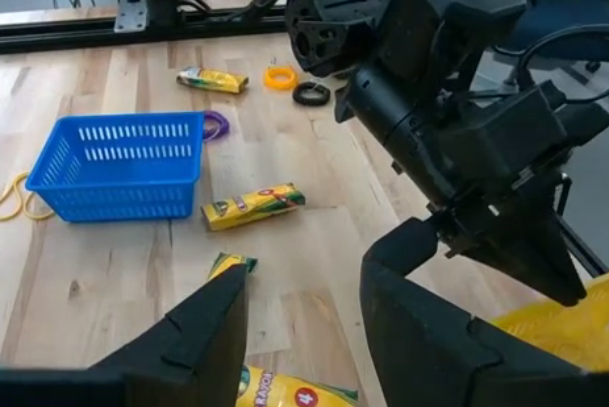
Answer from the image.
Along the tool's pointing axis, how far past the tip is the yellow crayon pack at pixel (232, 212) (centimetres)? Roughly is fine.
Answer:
27
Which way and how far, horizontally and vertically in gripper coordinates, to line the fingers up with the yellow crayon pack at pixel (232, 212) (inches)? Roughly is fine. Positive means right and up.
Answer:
(-2, -3)
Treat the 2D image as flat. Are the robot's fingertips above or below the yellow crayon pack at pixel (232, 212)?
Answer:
below
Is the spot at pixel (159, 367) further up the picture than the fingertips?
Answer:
no
